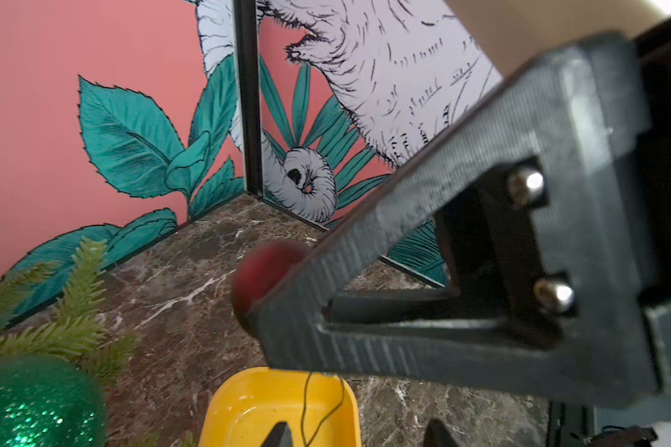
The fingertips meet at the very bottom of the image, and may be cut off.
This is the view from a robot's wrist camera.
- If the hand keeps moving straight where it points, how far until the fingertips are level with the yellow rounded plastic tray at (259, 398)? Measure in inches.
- Approximately 9.0 inches.
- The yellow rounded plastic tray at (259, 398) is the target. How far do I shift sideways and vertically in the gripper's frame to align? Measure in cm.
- Move 12.3 centimetres left and 25.4 centimetres down.
